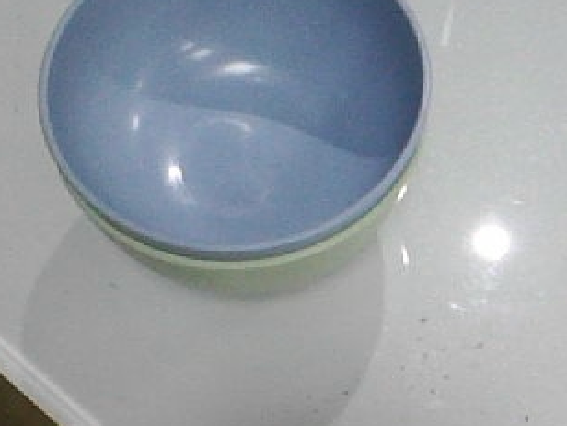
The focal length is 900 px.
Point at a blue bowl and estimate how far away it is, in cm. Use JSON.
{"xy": [236, 80], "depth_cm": 36.8}
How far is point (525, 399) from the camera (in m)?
0.329
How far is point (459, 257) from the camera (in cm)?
35.8
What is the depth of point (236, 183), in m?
0.357
